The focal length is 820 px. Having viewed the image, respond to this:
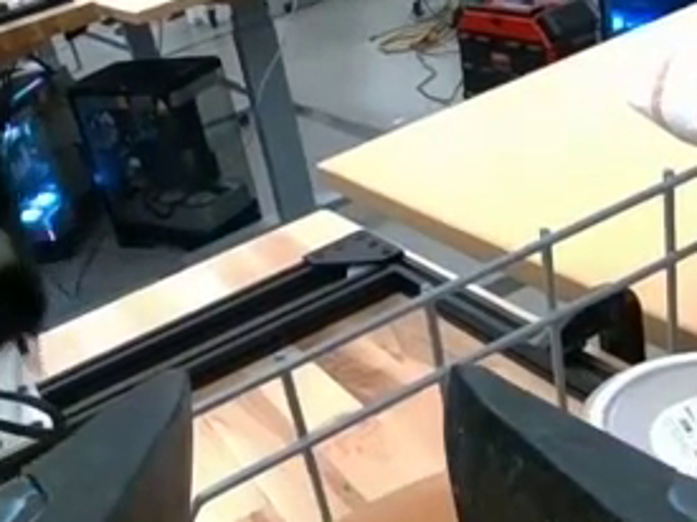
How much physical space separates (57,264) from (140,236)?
316 mm

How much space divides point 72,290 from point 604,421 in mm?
2287

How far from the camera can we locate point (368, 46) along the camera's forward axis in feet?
12.748

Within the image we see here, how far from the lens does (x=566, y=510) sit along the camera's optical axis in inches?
3.08

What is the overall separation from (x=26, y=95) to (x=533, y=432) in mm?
2632

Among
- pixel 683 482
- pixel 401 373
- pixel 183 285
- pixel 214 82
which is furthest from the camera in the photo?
pixel 214 82

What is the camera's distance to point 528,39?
2.506 meters

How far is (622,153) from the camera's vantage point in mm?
788

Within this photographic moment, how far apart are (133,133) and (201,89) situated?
0.897 ft

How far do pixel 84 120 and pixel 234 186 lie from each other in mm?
530

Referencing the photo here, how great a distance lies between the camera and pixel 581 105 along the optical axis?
914 millimetres

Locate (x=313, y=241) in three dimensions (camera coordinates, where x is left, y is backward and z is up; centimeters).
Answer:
(3.4, -74.3, 1.7)

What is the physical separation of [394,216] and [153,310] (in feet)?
0.826

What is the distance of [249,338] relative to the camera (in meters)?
0.613

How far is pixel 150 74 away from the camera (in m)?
2.450

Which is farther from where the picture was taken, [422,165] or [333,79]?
[333,79]

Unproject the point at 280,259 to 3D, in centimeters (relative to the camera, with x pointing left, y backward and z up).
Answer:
(6.2, -72.7, 0.1)

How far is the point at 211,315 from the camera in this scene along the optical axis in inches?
25.47

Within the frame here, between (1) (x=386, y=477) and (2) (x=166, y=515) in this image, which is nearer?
(2) (x=166, y=515)

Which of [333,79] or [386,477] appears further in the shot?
[333,79]

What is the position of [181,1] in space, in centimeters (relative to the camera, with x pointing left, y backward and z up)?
(35.6, -172.5, 54.8)

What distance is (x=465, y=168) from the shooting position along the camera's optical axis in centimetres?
83.1

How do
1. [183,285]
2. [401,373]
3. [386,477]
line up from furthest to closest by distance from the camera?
[183,285] → [401,373] → [386,477]
